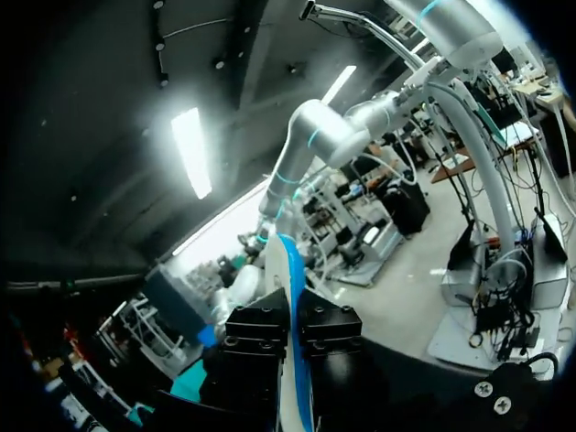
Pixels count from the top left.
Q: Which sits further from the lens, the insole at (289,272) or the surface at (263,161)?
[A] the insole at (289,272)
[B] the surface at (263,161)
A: [B] the surface at (263,161)
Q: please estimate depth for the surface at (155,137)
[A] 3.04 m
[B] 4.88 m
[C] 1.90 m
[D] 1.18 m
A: [C] 1.90 m
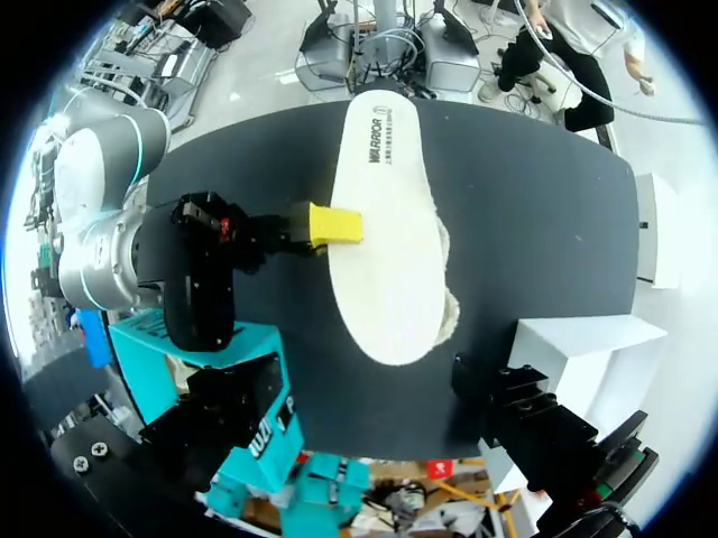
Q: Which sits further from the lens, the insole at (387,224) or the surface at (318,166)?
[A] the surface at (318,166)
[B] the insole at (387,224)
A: [A] the surface at (318,166)
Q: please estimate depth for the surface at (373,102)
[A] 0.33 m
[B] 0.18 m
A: [B] 0.18 m
